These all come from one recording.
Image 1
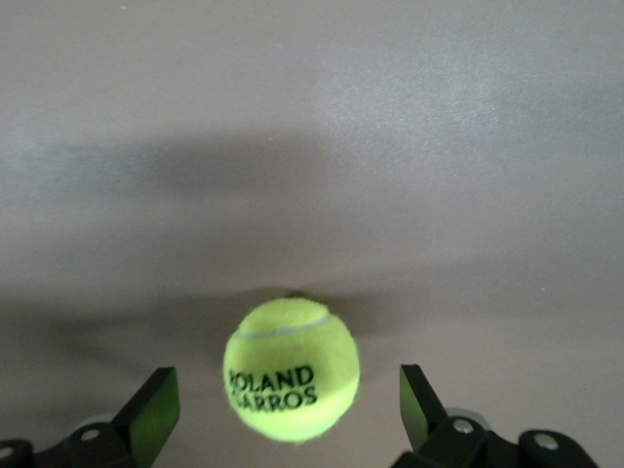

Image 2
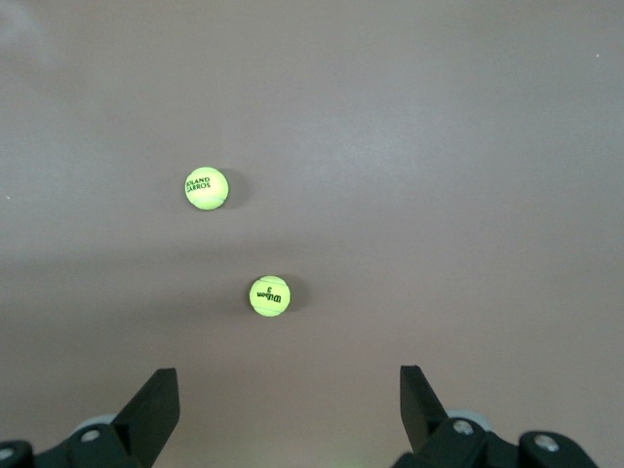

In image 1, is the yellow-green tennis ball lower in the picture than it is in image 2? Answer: Yes.
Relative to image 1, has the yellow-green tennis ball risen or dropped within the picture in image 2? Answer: Risen.
